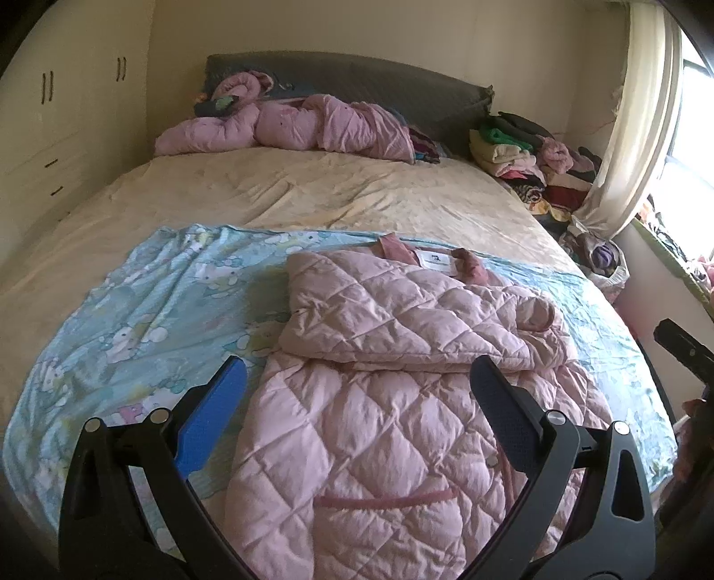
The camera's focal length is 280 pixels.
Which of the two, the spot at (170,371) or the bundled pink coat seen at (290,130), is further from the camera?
The bundled pink coat seen at (290,130), it's more distant.
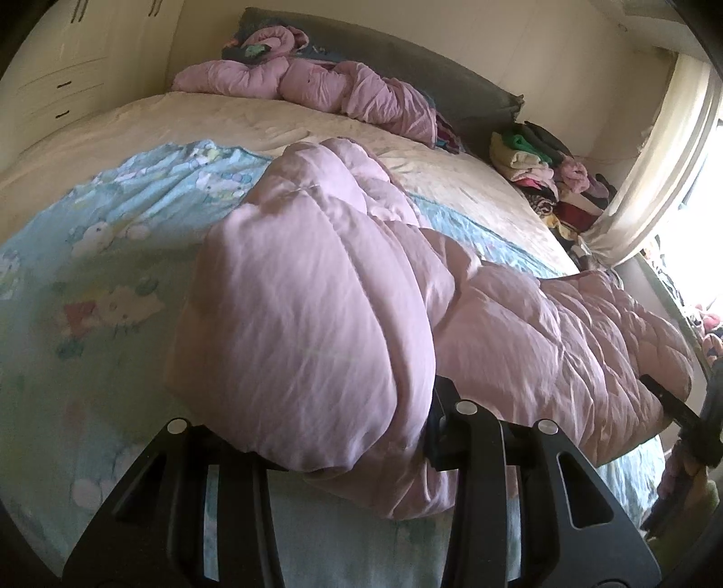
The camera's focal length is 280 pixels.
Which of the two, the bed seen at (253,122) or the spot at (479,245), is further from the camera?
The bed seen at (253,122), it's more distant.
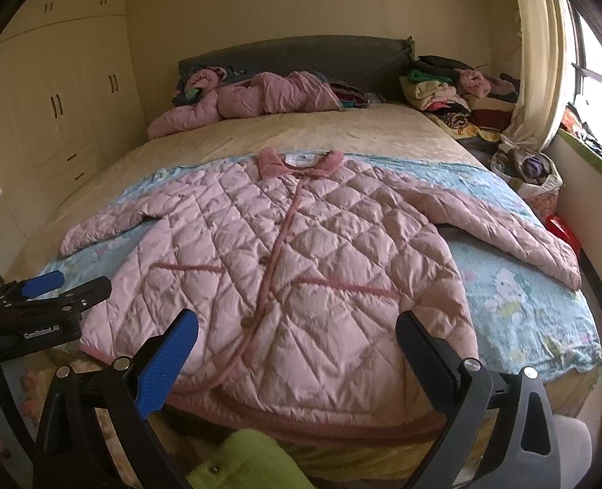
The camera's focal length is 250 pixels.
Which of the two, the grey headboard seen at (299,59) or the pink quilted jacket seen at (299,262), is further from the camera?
The grey headboard, it's more distant.
